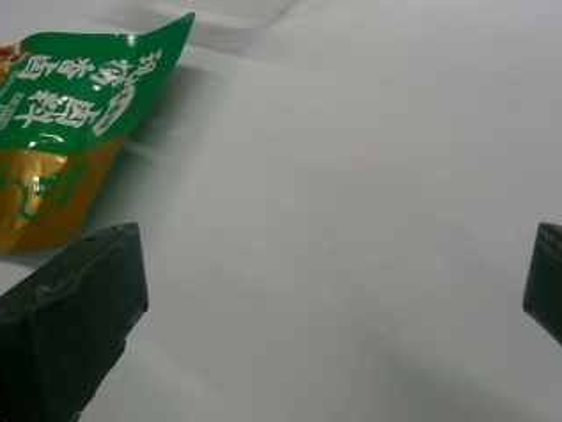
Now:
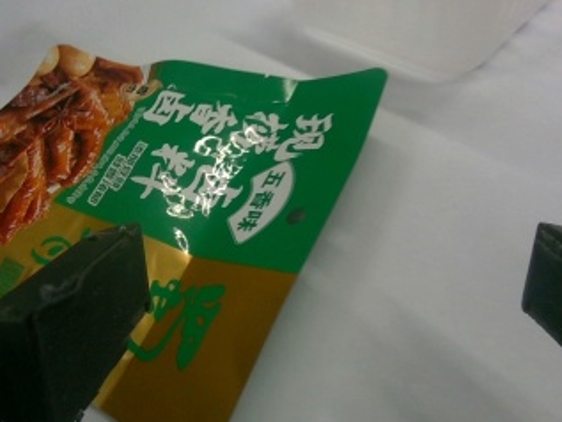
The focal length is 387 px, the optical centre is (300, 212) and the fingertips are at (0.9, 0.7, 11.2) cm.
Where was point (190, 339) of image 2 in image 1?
[67, 198]
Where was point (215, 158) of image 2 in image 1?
[80, 93]
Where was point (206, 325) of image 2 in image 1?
[77, 186]
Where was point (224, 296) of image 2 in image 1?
[86, 167]
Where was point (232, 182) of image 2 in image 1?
[94, 107]
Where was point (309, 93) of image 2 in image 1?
[148, 40]
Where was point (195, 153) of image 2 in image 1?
[64, 92]
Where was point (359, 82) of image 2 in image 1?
[178, 25]
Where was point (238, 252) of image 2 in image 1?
[97, 140]
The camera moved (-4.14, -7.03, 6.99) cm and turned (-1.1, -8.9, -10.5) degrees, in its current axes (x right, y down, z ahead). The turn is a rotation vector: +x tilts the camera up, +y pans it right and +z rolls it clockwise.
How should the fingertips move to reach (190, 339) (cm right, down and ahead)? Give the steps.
Match in image 1: (67, 198)
Lens distortion: small
Corrected for the turn = (67, 198) rotated by (1.1, 8.9, 10.5) degrees = (148, 158)
Shift in y = 158 - 339 = -181 px
Pixels from centre = 158 - 212 = -54 px
Depth = (focal length * move down - pixels from centre * move ahead) / shift = (387 * (-7.03) - (-54) * 6.99) / (-181) = (-2720.61 - (-377.46)) / (-181) = -2343.15 / (-181) = 12.9 cm
Right of the camera = (x - centre x) * depth / focal length = (190 - 300) * 12.9 / 387 = -3.7 cm
Down from the camera = (y - centre y) * depth / focal length = (339 - 212) * 12.9 / 387 = 4.2 cm
From the fingertips = (right, down, depth) - fingertips = (-3.7, 4.2, 12.9) - (0.9, 0.7, 11.2) = (-4.6, 3.5, 1.7) cm
Is that point where the fingertips would close? no
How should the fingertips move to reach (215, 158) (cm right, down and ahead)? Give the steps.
Match in image 1: (80, 93)
Lens distortion: small
Corrected for the turn = (80, 93) rotated by (1.1, 8.9, 10.5) degrees = (176, 62)
Shift in y = 62 - 158 = -96 px
Pixels from centre = 62 - 212 = -150 px
Depth = (focal length * move down - pixels from centre * move ahead) / shift = (387 * (-7.03) - (-150) * 6.99) / (-96) = (-2720.61 - (-1048.5)) / (-96) = -1672.11 / (-96) = 17.4 cm
Right of the camera = (x - centre x) * depth / focal length = (215 - 300) * 17.4 / 387 = -3.8 cm
Down from the camera = (y - centre y) * depth / focal length = (158 - 212) * 17.4 / 387 = -2.4 cm
From the fingertips = (right, down, depth) - fingertips = (-3.8, -2.4, 17.4) - (0.9, 0.7, 11.2) = (-4.7, -3.1, 6.2) cm
Is that point where the fingertips would close? no
